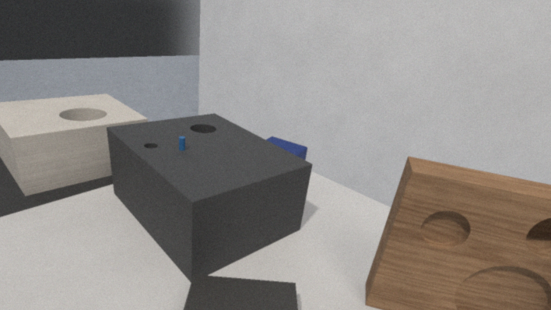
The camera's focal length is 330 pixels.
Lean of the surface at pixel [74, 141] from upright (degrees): 0
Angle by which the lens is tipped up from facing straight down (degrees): 67
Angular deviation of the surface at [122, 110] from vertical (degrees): 90
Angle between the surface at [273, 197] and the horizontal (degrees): 90
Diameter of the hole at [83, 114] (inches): 1.7
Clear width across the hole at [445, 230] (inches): 1.0
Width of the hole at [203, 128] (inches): 1.0
